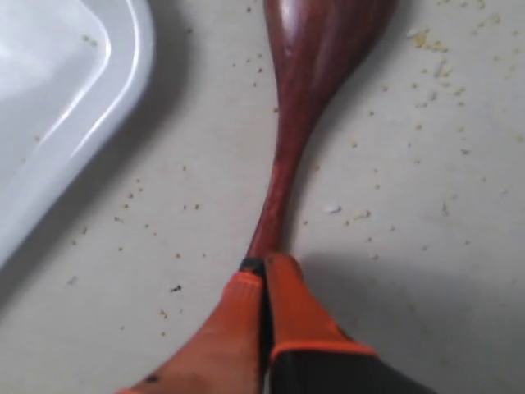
Which way is the wooden spoon at (321,38), left or right of the gripper jaws? right
To aim the TCP right at the wooden spoon at (321,38), is that up or down in the image? up
how much further does the gripper need to advance to be level with the wooden spoon at (321,38)
A rough figure will do. approximately 22 millimeters
